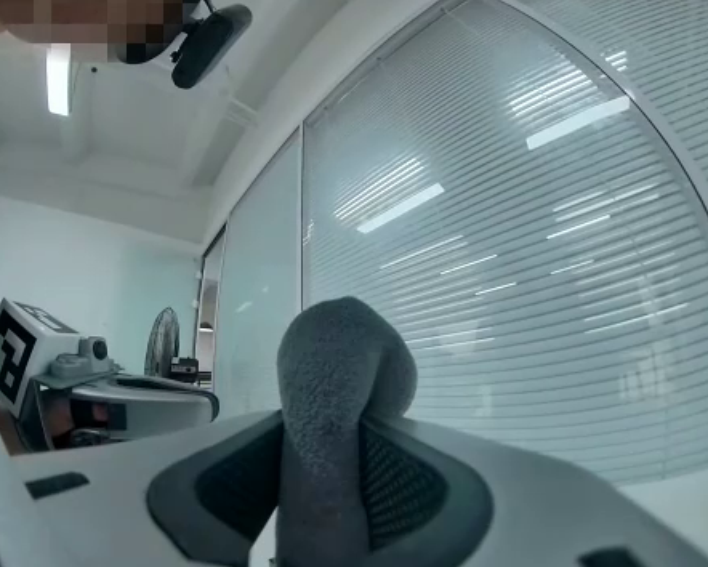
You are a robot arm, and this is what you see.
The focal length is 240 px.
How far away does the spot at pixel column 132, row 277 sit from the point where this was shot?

1.73 m.

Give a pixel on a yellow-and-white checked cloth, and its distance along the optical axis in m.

There isn't a yellow-and-white checked cloth in this view.

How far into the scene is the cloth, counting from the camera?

0.09 m.

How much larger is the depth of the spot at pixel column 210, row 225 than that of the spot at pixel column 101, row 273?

0.74 m.

